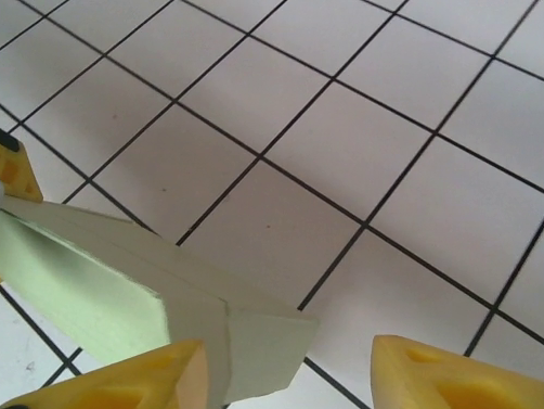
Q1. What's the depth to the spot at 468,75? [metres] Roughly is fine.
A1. Looking through the camera, the spot at 468,75 is about 0.36 metres away.

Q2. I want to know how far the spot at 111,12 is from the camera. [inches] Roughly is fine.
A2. The spot at 111,12 is at a depth of 17 inches.

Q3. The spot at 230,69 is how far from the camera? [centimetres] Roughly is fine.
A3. Along the camera's viewing axis, the spot at 230,69 is 39 centimetres out.

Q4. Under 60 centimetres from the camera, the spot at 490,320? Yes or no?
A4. yes

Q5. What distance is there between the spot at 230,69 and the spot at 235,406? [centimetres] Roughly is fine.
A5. The Euclidean distance from the spot at 230,69 to the spot at 235,406 measures 28 centimetres.

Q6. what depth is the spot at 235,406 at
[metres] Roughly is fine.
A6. From the lens, the spot at 235,406 is about 0.26 metres away.

